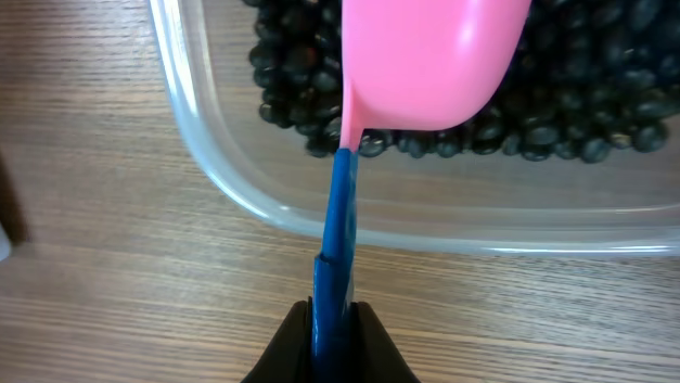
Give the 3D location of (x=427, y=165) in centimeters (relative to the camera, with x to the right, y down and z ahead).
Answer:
(4.0, -1.2, 16.3)

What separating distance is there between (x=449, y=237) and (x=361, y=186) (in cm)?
5.1

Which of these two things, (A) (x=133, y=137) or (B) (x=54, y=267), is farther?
(B) (x=54, y=267)

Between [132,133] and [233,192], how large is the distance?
60 millimetres

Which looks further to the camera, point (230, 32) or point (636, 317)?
point (636, 317)

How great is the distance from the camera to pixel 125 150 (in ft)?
0.59

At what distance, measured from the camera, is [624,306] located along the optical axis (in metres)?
0.18

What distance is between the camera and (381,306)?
0.647 feet

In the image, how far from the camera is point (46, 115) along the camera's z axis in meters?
0.18

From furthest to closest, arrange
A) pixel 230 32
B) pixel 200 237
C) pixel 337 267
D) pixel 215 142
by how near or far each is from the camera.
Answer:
1. pixel 200 237
2. pixel 215 142
3. pixel 230 32
4. pixel 337 267

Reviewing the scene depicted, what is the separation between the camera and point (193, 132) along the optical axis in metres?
0.17

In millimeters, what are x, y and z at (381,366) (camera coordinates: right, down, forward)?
(7, 31, 61)

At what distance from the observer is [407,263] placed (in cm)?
18.4

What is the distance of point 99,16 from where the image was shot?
0.514ft

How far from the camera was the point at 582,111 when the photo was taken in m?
0.11

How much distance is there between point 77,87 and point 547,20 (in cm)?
20.4

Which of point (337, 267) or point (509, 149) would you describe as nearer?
point (337, 267)

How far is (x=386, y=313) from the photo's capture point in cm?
19.8

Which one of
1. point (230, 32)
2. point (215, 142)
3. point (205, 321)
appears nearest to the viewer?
point (230, 32)

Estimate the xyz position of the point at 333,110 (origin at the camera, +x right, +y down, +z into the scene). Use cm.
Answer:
(-0.2, -2.8, 11.9)

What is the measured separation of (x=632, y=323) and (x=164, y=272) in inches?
10.15

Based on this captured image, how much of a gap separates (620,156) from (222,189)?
0.600 feet

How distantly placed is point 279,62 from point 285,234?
98 millimetres
